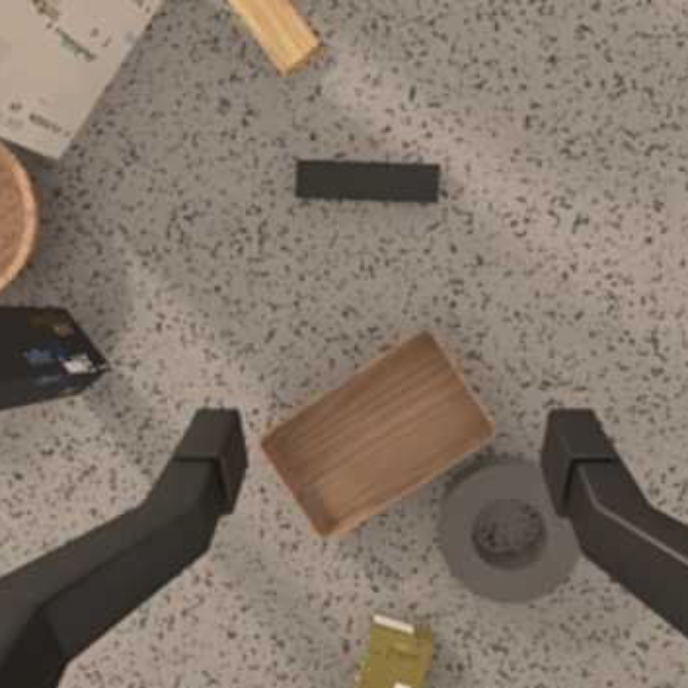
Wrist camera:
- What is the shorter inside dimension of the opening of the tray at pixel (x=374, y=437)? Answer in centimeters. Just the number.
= 5
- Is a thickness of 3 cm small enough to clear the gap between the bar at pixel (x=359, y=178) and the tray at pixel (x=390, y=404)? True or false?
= True.
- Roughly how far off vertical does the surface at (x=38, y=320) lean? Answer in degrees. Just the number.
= 0
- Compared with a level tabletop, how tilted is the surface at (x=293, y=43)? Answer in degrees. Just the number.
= 0
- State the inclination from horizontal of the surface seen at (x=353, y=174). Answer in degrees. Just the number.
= 0
